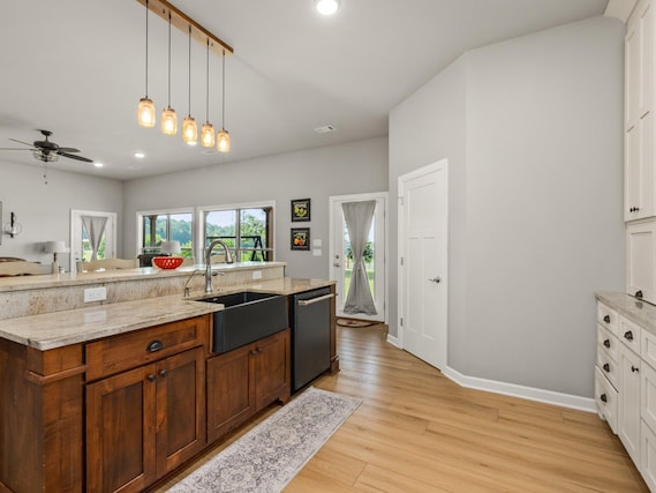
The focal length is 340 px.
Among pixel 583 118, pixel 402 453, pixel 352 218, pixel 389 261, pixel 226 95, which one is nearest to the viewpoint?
pixel 402 453

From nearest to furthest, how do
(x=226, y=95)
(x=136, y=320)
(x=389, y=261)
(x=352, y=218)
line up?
(x=136, y=320) → (x=226, y=95) → (x=389, y=261) → (x=352, y=218)

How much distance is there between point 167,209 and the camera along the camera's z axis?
24.3ft

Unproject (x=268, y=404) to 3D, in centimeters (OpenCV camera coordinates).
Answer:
(-43, 113, 241)

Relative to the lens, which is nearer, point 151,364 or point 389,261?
point 151,364

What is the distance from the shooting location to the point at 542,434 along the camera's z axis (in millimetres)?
2257

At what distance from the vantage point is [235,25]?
2570mm

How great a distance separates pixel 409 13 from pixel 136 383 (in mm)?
2942

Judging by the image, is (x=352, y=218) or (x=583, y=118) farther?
(x=352, y=218)

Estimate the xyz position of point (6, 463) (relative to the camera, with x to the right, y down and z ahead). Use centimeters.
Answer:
(-142, 96, 144)

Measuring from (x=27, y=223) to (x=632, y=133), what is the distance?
892cm

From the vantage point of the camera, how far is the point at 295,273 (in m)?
5.99

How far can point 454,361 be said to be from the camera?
3.13 m

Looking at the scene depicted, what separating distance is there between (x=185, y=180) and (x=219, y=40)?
506 cm

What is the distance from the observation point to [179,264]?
101 inches

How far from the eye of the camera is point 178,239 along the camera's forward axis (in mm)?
7407

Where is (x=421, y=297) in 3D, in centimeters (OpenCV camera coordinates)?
(100, 55, 370)

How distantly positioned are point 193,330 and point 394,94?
3.30m

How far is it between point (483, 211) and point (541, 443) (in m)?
1.70

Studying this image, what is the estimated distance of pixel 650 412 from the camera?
1630mm

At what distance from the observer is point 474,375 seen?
297 cm

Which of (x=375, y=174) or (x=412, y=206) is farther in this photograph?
(x=375, y=174)

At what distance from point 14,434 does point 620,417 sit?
308cm
